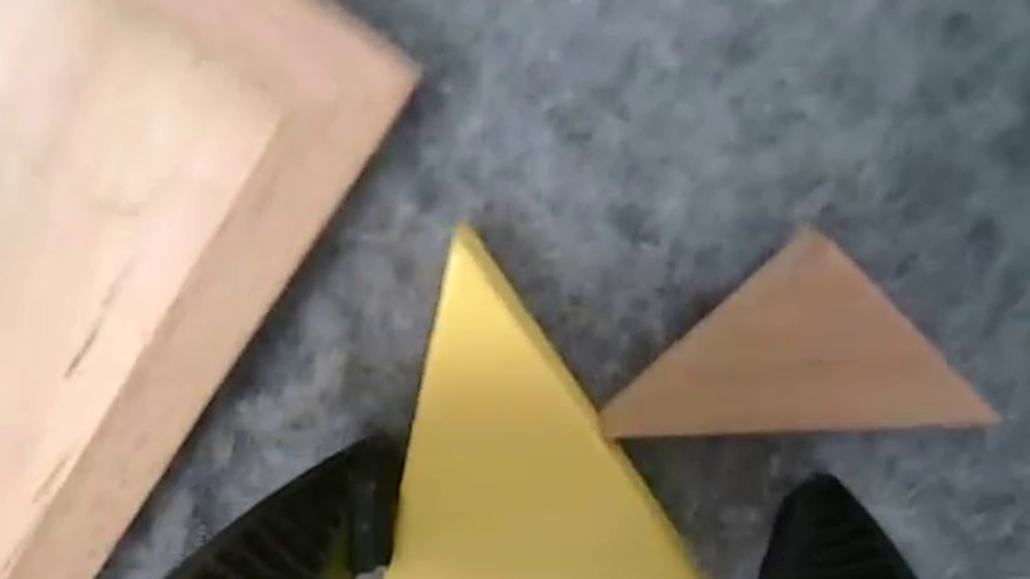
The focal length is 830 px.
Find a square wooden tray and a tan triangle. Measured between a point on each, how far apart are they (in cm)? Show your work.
Square wooden tray: pixel (116, 120), depth: about 9.4 cm
Tan triangle: pixel (806, 350), depth: about 9.9 cm
Offset across the image: about 8.4 cm
Depth offset = 9.9 - 9.4 = 0.5 cm
Total distance = sqrt(offset across the image^2 + depth offset^2) = sqrt(8.4^2 + 0.5^2) = 8.4 cm
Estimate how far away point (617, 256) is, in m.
0.103
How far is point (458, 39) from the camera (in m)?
0.092
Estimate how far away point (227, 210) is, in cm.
9.8
